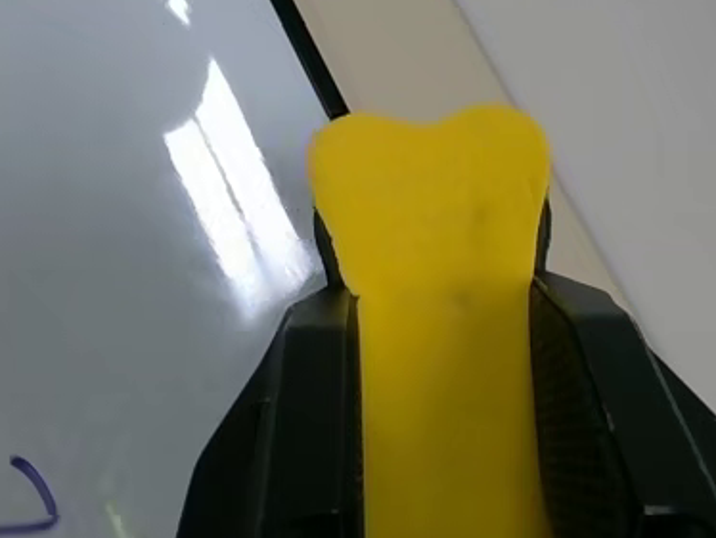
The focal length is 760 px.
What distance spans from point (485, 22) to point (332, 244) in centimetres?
9.7

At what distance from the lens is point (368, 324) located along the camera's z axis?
0.303 feet

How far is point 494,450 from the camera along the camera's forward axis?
8.8cm

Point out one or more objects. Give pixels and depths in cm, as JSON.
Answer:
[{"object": "eraser", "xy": [447, 353], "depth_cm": 9.1}]

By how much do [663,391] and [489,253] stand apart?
0.032m

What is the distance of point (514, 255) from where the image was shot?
0.096 m

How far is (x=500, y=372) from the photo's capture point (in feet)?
0.296

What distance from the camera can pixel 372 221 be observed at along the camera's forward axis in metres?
0.097

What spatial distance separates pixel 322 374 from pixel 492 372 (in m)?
0.027

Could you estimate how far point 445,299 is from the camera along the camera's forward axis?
9.3 cm

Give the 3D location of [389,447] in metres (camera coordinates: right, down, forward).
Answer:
(0.004, 0.021, 0.088)

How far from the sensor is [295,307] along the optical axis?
0.091 meters

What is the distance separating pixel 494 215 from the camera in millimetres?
98

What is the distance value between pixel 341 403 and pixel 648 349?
31 millimetres

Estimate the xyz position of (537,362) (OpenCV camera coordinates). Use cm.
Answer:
(2.1, 1.1, 8.8)
